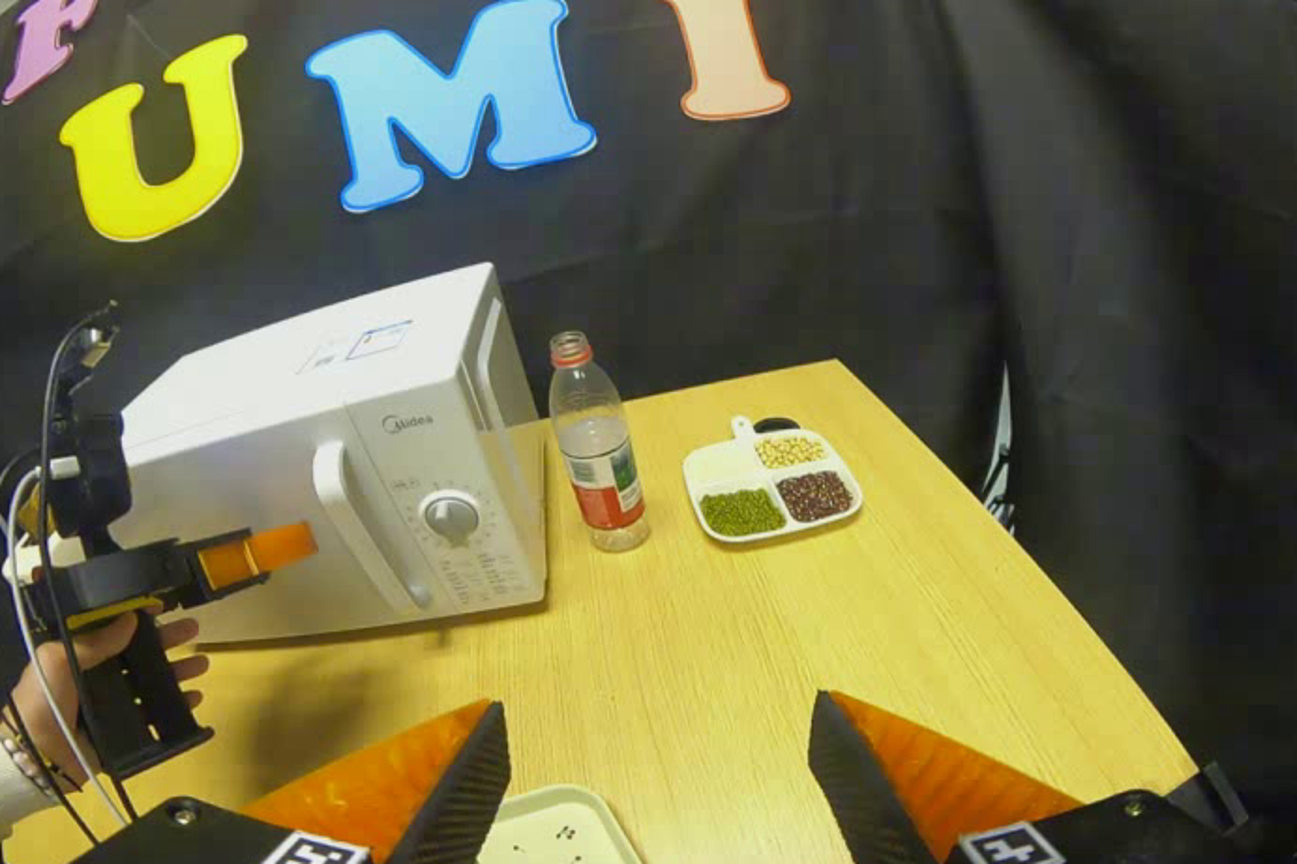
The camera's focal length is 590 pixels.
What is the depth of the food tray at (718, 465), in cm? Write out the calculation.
Actual size ~ 15.8 cm
Edge pixels: (689, 491), (843, 459)
Apparent size = sqrt((843 - 689)**2 + (491 - 459)**2) = 157 px
Distance = focal length * actual size / apparent size = 590 * 15.8 / 157 = 59.4 cm
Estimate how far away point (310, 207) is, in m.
0.600
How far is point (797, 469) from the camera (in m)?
0.572
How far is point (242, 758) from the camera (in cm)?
35.4
